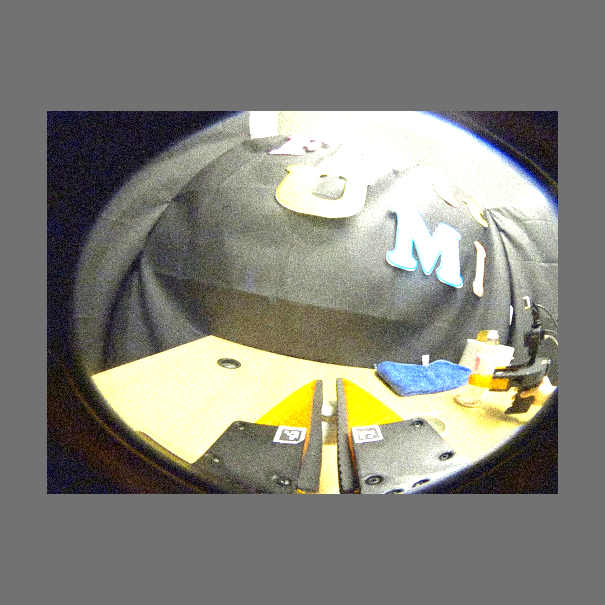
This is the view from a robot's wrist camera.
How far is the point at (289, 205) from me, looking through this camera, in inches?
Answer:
19.0
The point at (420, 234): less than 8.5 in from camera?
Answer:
nope
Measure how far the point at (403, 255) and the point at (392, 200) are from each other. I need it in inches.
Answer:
11.4
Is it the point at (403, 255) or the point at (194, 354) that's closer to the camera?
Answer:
point at (194, 354)
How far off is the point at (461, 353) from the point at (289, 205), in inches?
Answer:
38.8
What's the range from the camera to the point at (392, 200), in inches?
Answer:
19.6
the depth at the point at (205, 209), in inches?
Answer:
19.4
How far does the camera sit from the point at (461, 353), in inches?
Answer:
18.7
